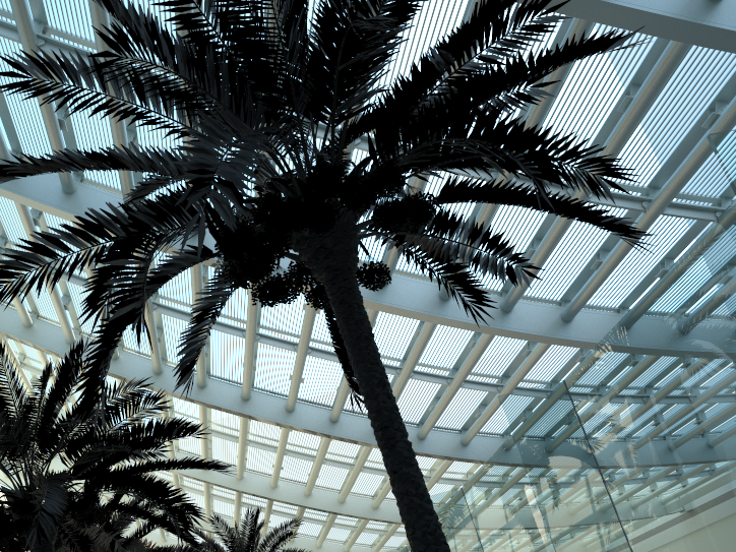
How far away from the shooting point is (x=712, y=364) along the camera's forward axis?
4.58m

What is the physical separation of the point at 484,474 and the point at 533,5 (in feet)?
12.9

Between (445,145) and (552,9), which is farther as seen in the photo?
(552,9)

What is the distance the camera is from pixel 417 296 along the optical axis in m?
13.4

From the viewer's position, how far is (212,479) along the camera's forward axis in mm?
23639

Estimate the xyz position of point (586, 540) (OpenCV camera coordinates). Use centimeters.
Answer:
(143, 173, 564)

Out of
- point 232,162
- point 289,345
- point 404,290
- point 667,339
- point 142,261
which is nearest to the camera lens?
point 667,339

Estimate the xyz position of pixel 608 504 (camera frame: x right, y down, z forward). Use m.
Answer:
(1.61, 1.52, 5.78)

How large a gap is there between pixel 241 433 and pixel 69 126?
9.78 meters

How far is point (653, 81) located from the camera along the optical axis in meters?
9.13

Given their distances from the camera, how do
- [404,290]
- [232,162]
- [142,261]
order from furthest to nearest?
[404,290]
[142,261]
[232,162]

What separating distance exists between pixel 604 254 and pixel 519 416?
6.91 m

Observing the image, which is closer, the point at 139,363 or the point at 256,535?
the point at 139,363

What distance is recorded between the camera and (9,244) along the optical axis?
1636cm

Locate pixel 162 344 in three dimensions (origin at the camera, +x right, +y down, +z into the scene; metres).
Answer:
(-4.21, 1.39, 18.07)

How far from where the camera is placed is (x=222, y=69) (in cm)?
635

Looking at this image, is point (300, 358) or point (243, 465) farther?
point (243, 465)

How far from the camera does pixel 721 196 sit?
1128 centimetres

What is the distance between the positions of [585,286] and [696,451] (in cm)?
807

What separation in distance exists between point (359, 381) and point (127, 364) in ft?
42.5

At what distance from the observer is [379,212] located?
22.3 ft

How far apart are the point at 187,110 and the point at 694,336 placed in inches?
149

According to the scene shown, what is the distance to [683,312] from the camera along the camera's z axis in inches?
187
